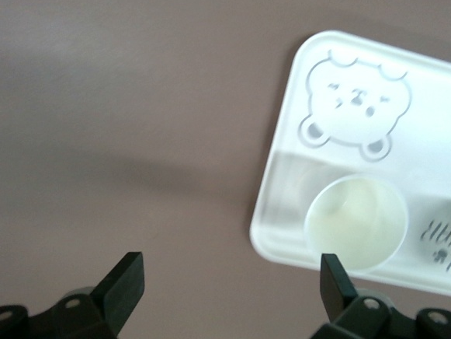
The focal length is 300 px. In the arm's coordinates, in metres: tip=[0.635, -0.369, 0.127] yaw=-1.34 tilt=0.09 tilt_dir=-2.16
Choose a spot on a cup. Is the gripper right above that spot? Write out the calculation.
Cup: pixel (358, 216)
Going straight down, the gripper lands at: (232, 198)
Offset right in the image ~ 0.120 m
Offset up in the image ~ -0.016 m
Image right, in the arm's axes = (cos(yaw), sin(yaw)) = (cos(-1.34), sin(-1.34)) = (0.229, -0.973)
Image up, in the arm's axes = (-sin(yaw), cos(yaw)) = (0.973, 0.229)
Move = offset right * image right + offset up * image up = 0.120 * (0.229, -0.973) + (-0.016) * (0.973, 0.229) = (0.012, -0.120) m
Goal = tip + move = (0.635, -0.369) + (0.012, -0.120) = (0.647, -0.489) m
Length of the move = sqrt(0.012**2 + (-0.120)**2) = 0.121 m
Lined up (within 0.02 m)? 0.121 >= 0.02, so no
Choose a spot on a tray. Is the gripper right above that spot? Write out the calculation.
Tray: pixel (397, 115)
Going straight down, the gripper lands at: (232, 198)
Offset right in the image ~ 0.162 m
Offset up in the image ~ 0.078 m
Image right, in the arm's axes = (cos(yaw), sin(yaw)) = (cos(-1.34), sin(-1.34)) = (0.229, -0.973)
Image up, in the arm's axes = (-sin(yaw), cos(yaw)) = (0.973, 0.229)
Move = offset right * image right + offset up * image up = 0.162 * (0.229, -0.973) + 0.078 * (0.973, 0.229) = (0.113, -0.140) m
Goal = tip + move = (0.635, -0.369) + (0.113, -0.140) = (0.748, -0.509) m
Length of the move = sqrt(0.113**2 + (-0.140)**2) = 0.180 m
Lined up (within 0.02 m)? 0.180 >= 0.02, so no
